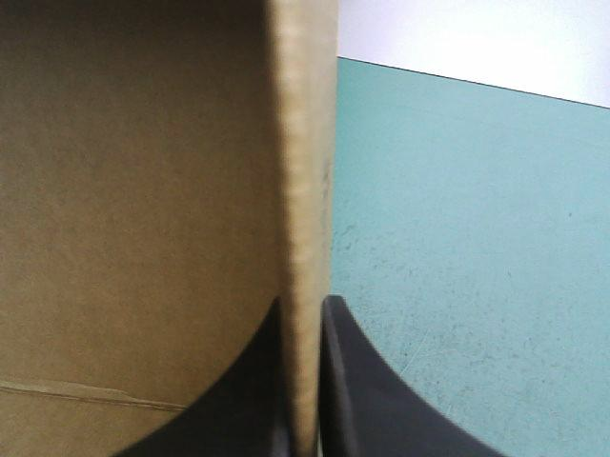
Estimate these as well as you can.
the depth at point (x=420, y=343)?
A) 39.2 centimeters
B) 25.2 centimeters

A)

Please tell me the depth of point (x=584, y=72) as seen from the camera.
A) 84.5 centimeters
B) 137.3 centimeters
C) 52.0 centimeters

C)

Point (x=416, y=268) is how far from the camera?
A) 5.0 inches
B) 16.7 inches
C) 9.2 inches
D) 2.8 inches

B)

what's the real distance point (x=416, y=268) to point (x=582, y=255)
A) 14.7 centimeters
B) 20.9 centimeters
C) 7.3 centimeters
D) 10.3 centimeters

A)

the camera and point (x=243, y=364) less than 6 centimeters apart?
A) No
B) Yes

A)

